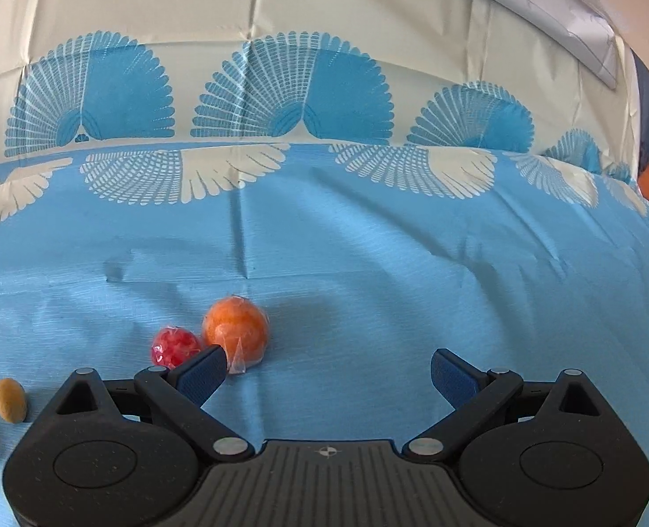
Query: From the camera's point of view, is the point at 68,121 or the orange fruit at 235,328 farther away?
Result: point at 68,121
Query: Which one is more in the foreground, the point at 303,80 or the red fruit at 175,345?
Result: red fruit at 175,345
Query: Which is farther away in this picture, the point at 578,170 or the point at 447,198?
Result: point at 578,170
Query: Please report the distance between the lens and the point at 284,209. Give it in cm. Just the number.
Result: 28.7
Query: The point at 426,75 closer than 68 cm to the lens?
Result: yes
Query: How far off is the point at 168,146 from whoever took this picture, in cm? Just the number.
Result: 36.4
